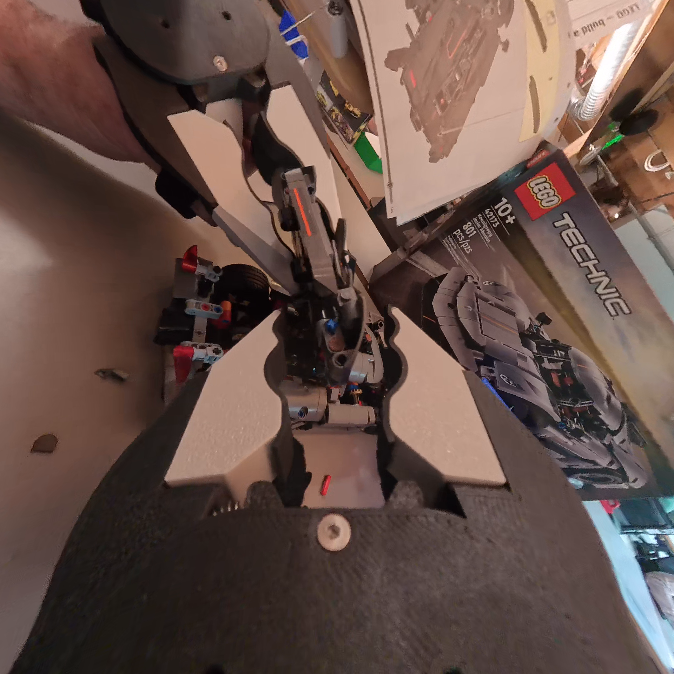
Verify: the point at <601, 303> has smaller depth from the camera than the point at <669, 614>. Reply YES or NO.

YES

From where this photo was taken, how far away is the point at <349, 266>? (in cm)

15.3

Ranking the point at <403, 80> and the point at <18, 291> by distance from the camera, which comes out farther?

point at <403, 80>

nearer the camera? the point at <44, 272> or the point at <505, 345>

point at <44, 272>

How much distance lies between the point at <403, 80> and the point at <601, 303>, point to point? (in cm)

28.6

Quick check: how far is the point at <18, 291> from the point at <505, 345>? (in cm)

43.6

